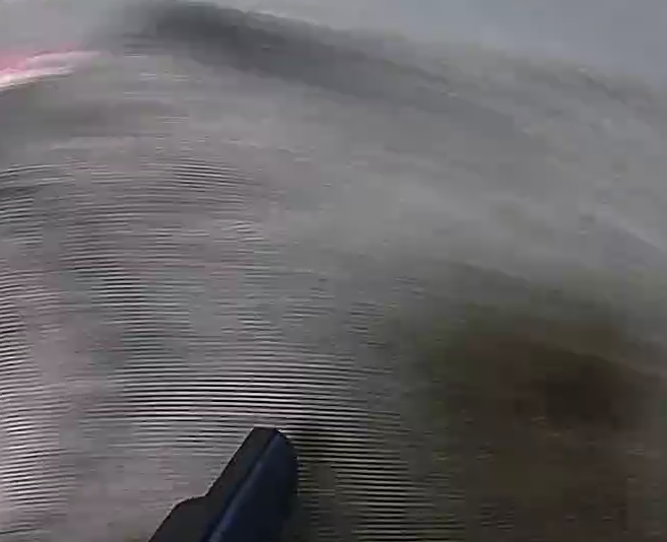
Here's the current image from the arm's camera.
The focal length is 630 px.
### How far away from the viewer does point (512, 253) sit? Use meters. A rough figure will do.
0.15 meters

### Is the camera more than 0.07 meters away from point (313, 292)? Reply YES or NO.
YES

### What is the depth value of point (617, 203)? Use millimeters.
156 millimeters

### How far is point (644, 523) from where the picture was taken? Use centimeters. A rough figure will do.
11 centimeters

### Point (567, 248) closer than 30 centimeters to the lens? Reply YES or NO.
YES

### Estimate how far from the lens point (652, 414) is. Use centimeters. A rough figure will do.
13 centimeters

